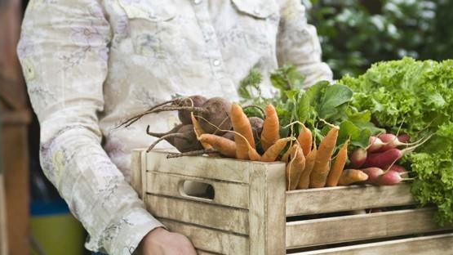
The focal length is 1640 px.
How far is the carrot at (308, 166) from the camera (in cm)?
231.4
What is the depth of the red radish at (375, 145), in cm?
242.9
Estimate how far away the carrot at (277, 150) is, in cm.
230.5
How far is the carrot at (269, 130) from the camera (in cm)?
234.5
